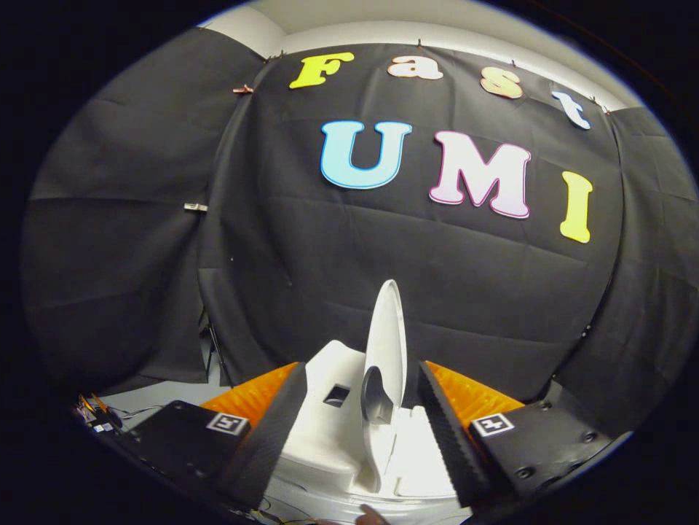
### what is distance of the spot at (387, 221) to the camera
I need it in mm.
709mm

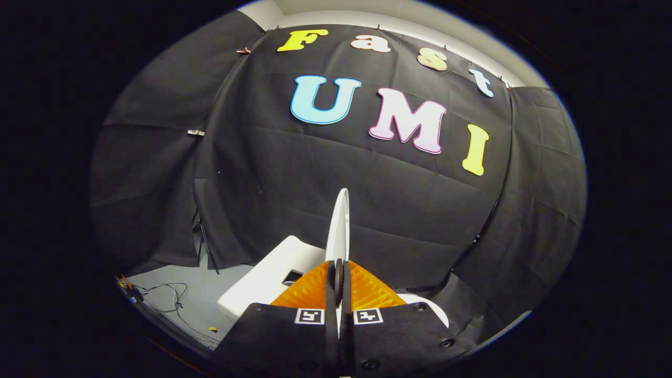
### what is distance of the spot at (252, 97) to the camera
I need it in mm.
650mm

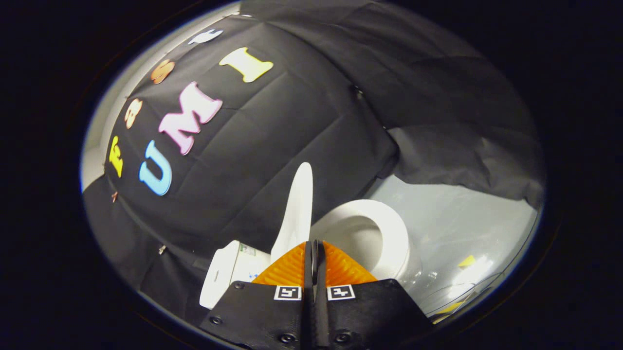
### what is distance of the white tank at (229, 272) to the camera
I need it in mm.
304mm

